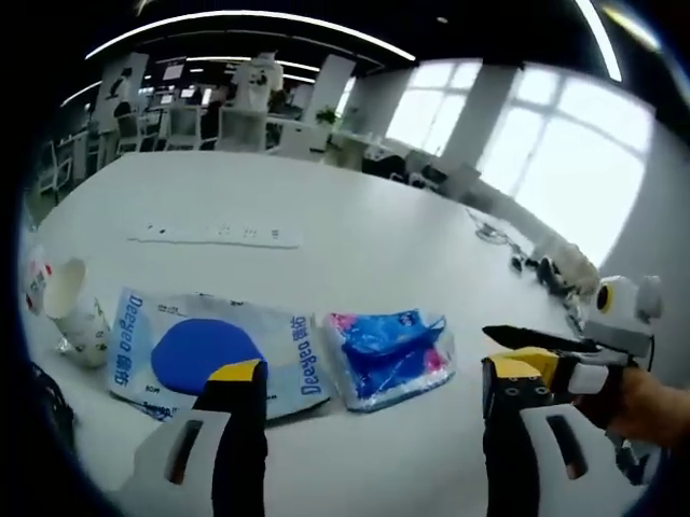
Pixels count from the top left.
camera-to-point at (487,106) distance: 1.987 metres
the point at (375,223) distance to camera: 0.517 metres
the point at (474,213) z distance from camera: 1.132 metres
